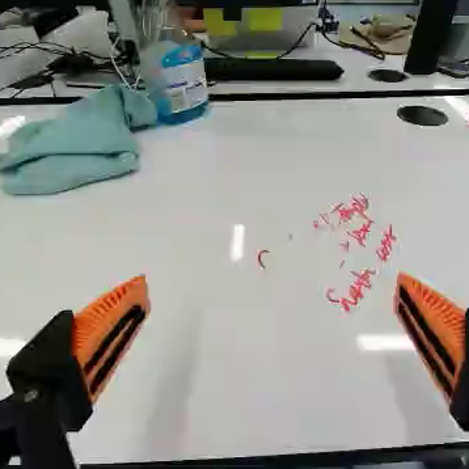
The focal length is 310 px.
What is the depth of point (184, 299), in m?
0.27
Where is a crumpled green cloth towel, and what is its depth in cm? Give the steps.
Location: (72, 150)
Edges: (0, 183), (153, 114)
Size in the image = sqrt((153 - 0)**2 + (183 - 114)**2) = 168 px
Real size ~ 23.8 cm
Depth = focal length * real size / size in the image = 310 * 23.8 / 168 = 43.9 cm
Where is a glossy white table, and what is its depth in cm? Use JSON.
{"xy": [189, 191], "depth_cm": 39.9}
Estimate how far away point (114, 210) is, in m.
0.37
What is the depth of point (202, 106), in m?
0.58
